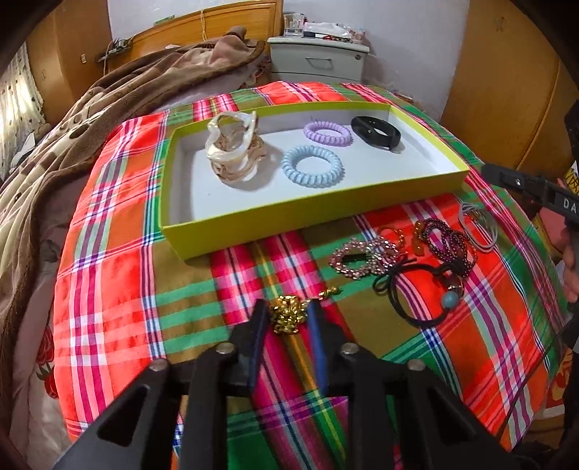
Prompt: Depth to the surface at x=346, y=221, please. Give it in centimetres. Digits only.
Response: 16.2

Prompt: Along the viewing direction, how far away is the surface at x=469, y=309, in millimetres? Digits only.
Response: 121

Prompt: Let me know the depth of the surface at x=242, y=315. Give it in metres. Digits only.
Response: 0.125

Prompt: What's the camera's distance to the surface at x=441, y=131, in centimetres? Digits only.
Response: 27.5

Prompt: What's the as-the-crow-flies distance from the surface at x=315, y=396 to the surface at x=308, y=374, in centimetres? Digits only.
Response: 1.4

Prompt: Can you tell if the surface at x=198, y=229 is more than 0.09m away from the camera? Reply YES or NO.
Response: YES

